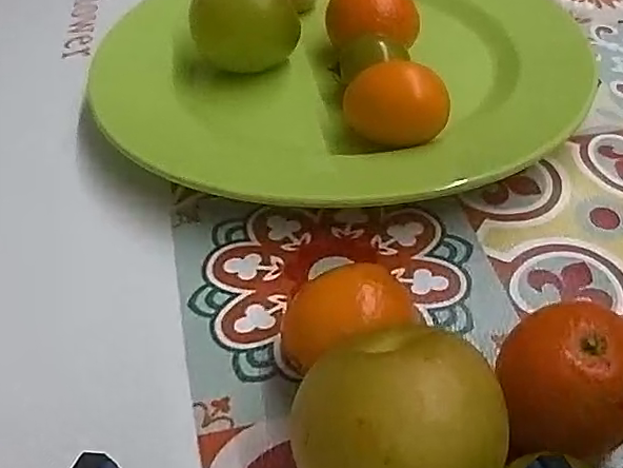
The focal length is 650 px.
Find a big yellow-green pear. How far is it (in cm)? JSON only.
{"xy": [398, 437], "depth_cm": 12.0}
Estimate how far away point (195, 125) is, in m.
0.242
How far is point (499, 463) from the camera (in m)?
0.132
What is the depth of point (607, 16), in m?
0.316
